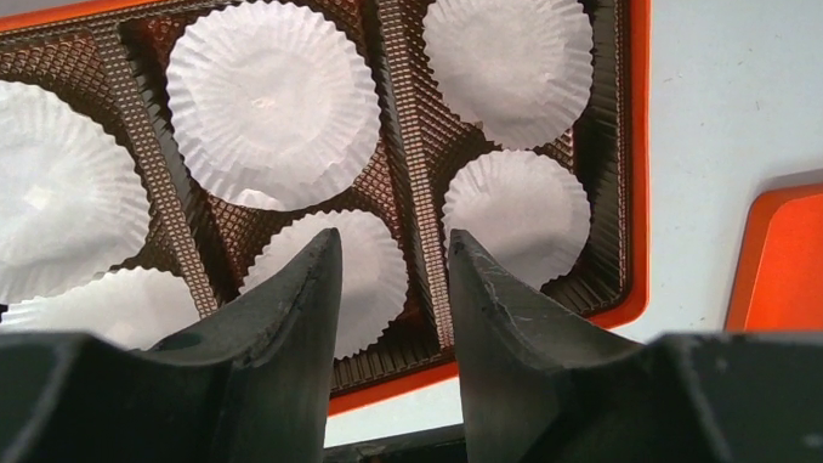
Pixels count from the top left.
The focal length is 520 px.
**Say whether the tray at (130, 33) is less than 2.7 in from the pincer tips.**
no

